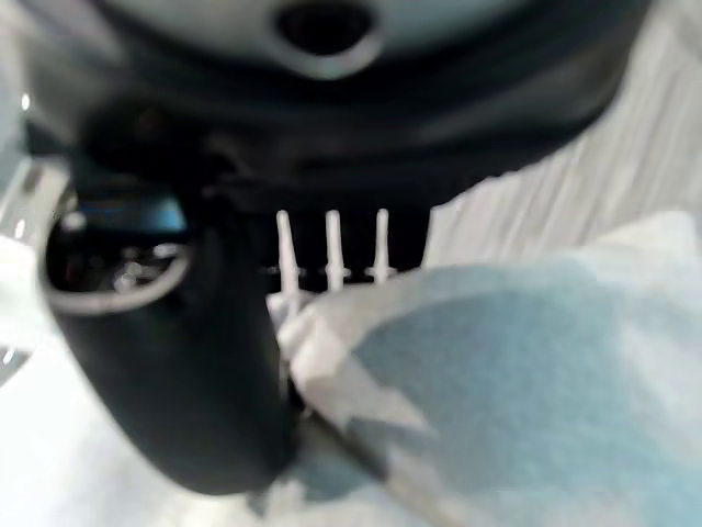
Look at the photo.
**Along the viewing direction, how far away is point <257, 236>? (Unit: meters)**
0.097

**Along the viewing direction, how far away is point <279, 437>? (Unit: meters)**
0.099

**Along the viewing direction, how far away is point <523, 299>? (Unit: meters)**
0.136

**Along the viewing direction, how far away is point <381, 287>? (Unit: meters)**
0.132

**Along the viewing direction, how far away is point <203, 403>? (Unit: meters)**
0.070

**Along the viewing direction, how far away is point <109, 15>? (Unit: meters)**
0.045

